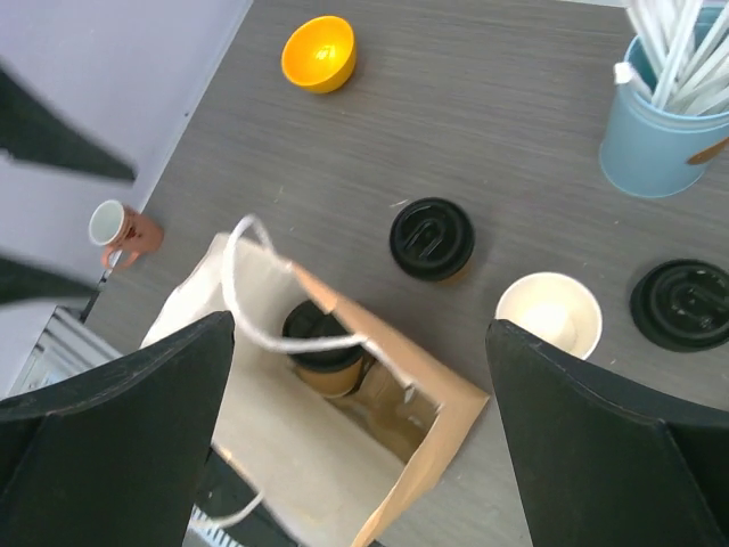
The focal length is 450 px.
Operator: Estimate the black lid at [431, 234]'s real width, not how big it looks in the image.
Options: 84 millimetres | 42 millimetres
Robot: 84 millimetres
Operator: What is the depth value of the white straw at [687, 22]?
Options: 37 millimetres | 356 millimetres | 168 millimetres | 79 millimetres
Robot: 356 millimetres
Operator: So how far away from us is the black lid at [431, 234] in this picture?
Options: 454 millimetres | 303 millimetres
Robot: 454 millimetres
